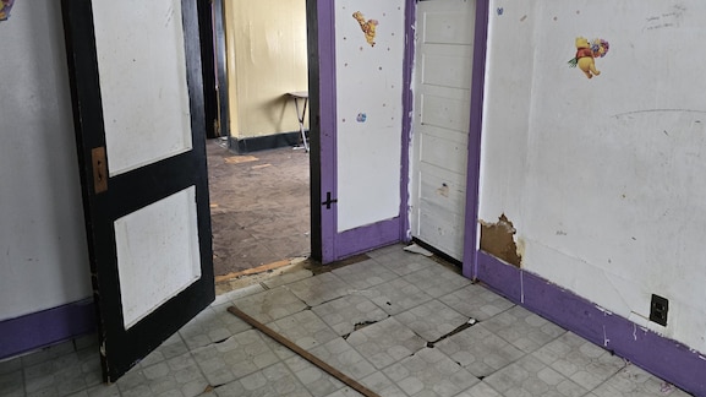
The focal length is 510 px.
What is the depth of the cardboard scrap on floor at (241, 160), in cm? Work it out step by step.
Edges: (225, 161), (257, 157)
Real span ≈ 36.3 cm
Span in pixels = √((257 − 225)² + (161 − 157)²) = 32 px
Distance = focal length × real span ÷ span in pixels = 510 × 36.3 ÷ 32 = 578.5 cm
